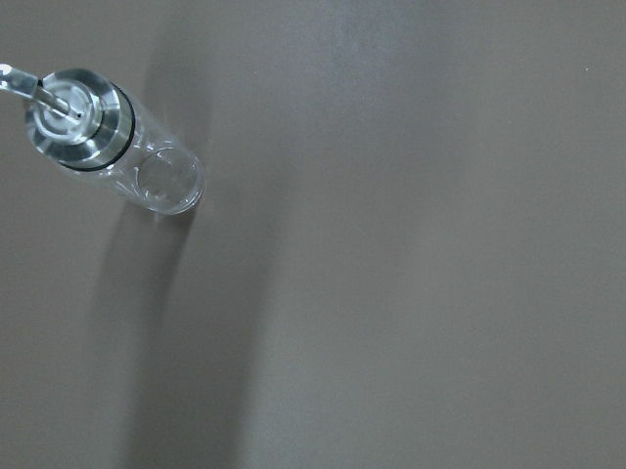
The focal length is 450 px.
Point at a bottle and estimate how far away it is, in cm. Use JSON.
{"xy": [94, 129], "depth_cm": 23.0}
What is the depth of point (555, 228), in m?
0.400
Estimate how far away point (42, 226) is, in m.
0.392
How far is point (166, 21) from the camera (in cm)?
40.6
